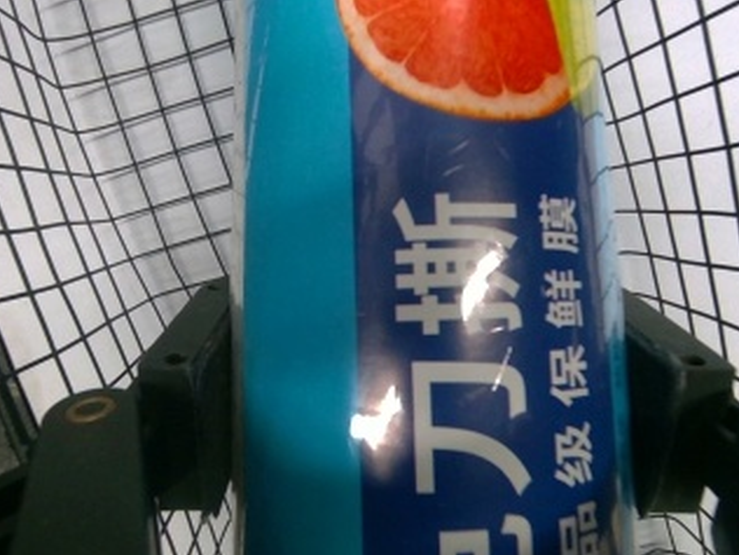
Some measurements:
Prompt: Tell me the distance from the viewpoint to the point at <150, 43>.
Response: 148 mm.

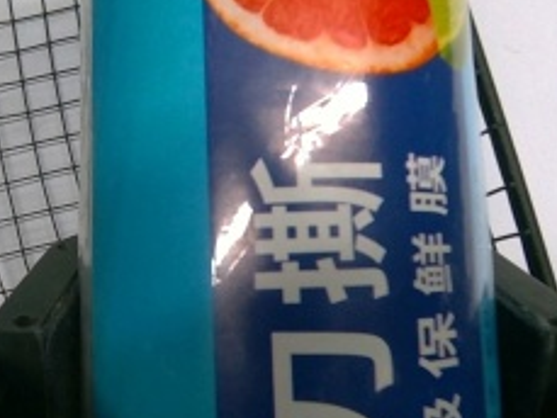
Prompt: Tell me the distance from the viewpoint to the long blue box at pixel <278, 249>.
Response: 59 mm.

